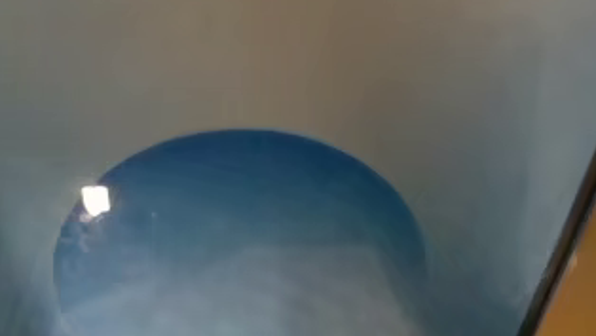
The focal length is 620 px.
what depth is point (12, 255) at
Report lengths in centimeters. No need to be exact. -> 8
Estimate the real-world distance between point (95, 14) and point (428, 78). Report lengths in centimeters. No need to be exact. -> 4
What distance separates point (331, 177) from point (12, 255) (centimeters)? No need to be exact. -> 4
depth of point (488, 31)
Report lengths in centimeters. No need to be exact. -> 7
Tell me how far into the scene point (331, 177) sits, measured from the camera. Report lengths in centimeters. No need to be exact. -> 8
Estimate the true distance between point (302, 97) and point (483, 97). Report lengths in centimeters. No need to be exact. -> 2
